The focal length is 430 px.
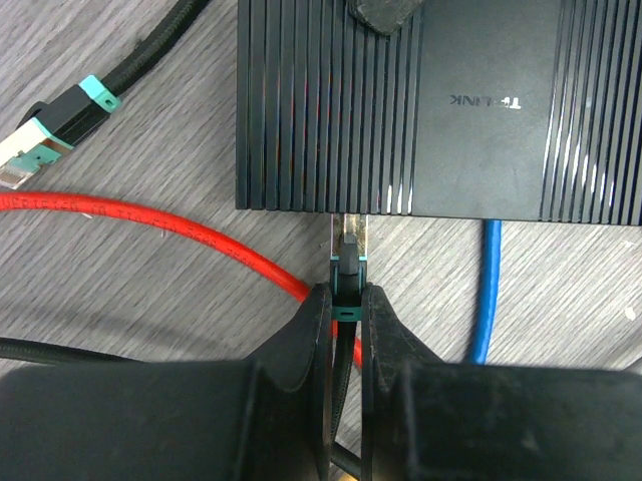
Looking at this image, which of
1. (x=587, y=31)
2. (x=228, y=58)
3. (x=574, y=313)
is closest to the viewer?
(x=587, y=31)

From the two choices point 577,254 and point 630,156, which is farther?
point 577,254

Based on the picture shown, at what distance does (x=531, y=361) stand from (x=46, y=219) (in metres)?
0.186

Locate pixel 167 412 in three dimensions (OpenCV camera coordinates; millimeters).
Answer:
(-11, 13, 33)

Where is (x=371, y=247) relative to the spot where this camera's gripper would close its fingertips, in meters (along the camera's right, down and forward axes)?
(0.011, -0.016, 0.009)

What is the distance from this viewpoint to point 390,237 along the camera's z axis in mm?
157

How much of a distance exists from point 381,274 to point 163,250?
0.078 metres

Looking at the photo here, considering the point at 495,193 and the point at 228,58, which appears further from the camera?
the point at 228,58

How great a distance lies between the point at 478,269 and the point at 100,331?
13.9 centimetres

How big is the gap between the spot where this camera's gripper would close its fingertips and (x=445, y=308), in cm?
4.3

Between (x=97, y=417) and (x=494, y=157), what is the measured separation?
0.378 ft

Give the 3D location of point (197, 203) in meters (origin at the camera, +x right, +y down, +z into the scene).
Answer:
(-0.042, -0.013, 0.152)

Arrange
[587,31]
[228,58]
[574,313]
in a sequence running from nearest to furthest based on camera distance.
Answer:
[587,31] → [228,58] → [574,313]

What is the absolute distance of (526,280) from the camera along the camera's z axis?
0.163 meters

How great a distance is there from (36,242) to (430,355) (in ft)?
0.445

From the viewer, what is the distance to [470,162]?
0.121 meters

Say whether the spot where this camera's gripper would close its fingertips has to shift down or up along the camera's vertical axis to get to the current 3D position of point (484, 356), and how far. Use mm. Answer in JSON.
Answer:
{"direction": "down", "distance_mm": 26}

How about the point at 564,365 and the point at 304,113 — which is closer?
the point at 304,113

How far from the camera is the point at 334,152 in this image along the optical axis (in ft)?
0.399

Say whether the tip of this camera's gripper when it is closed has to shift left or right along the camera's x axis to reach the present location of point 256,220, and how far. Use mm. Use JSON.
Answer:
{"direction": "left", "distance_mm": 30}

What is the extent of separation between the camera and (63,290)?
0.154 m

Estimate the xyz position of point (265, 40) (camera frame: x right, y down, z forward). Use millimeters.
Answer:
(-15, -55, 119)

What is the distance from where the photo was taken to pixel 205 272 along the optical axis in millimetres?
156

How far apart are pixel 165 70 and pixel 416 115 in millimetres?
84

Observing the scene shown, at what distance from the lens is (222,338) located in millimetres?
160

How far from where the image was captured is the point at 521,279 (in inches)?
6.42

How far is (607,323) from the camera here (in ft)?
0.552
